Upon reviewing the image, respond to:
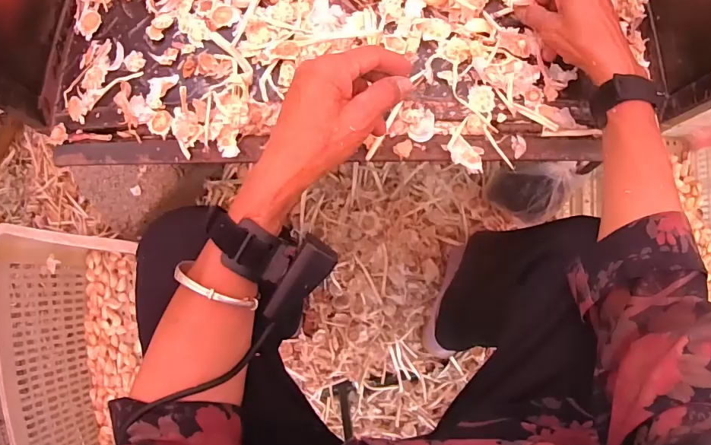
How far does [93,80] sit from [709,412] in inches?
21.14

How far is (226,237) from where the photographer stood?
0.997ft

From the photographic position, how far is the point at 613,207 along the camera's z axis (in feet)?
1.023

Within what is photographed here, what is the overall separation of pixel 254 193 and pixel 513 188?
0.431m

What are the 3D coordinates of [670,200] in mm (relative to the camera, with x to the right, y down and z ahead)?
(226, -13, 286)

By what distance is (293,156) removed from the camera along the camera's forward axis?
0.989 feet

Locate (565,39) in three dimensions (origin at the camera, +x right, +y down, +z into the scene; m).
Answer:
(0.163, -0.146, 0.327)

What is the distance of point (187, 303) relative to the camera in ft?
0.996

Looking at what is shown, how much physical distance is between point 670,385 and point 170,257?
34.7cm

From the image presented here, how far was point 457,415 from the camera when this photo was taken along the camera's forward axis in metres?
0.404

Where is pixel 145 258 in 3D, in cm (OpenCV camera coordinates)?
(-17.2, 3.1, 35.4)

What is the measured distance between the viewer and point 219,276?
300 millimetres

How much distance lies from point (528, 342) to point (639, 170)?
0.171 meters

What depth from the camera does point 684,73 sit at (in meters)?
0.336

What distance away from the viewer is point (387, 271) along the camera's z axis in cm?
71.5

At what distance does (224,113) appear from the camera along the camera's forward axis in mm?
384
